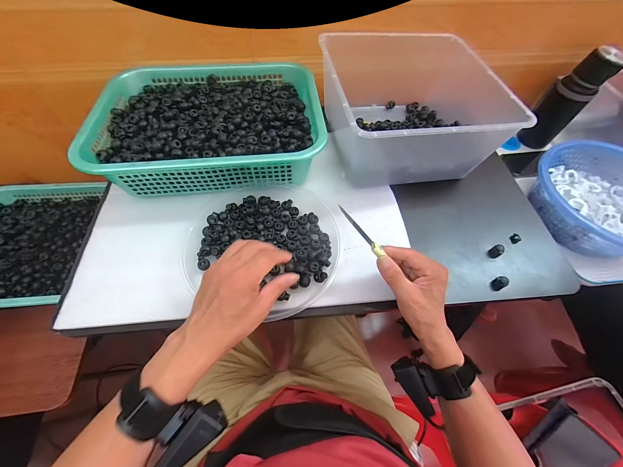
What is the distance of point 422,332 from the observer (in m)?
0.335

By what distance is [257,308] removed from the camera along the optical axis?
0.288 metres

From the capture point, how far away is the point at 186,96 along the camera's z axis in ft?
1.716

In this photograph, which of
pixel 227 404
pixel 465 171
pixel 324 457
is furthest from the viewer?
pixel 465 171

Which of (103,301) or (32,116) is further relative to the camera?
(32,116)

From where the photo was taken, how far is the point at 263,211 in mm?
448

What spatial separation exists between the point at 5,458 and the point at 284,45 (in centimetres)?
101.3

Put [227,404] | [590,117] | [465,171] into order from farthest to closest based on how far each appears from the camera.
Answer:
[590,117] → [465,171] → [227,404]

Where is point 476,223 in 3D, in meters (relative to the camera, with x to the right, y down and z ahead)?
(0.300, -0.018, 0.480)

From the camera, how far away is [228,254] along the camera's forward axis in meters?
0.300

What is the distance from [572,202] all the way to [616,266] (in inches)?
7.78

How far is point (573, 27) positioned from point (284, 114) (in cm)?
74.4

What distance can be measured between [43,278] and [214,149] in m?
0.465

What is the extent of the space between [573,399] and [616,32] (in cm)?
93.2

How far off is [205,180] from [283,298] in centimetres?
23.7

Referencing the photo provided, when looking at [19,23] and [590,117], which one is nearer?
[19,23]

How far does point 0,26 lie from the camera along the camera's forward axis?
48.9cm

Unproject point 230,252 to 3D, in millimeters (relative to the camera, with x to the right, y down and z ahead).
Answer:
(-93, 22, 302)

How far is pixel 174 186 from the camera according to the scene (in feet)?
1.469

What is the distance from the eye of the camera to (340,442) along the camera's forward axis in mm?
286

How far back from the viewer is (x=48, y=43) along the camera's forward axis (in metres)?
0.517

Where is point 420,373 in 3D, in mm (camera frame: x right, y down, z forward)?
(144, 185, 349)
